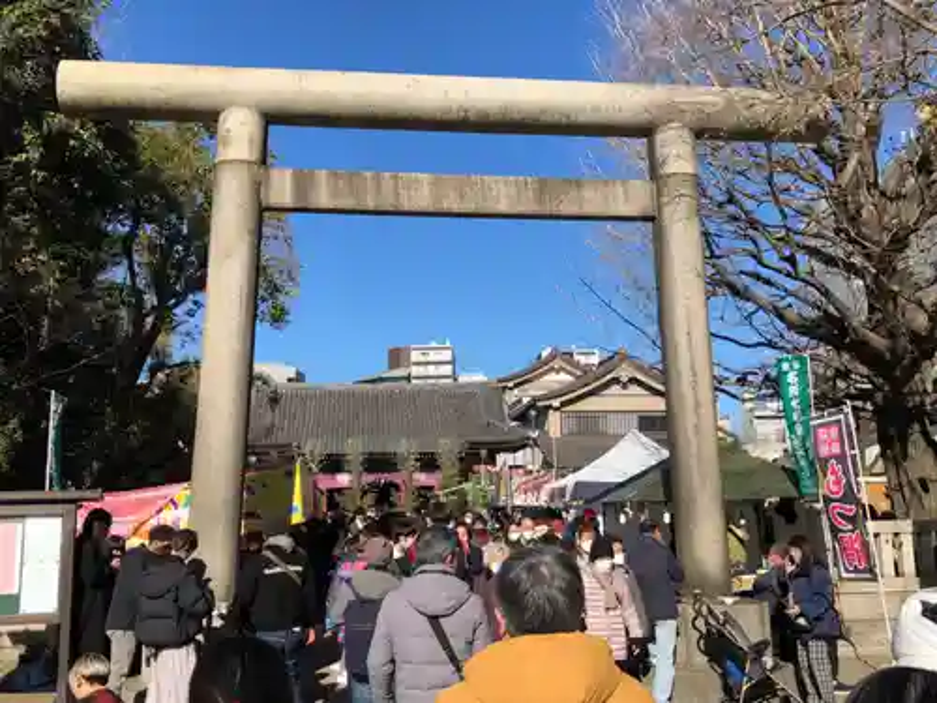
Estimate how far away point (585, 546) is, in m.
7.141
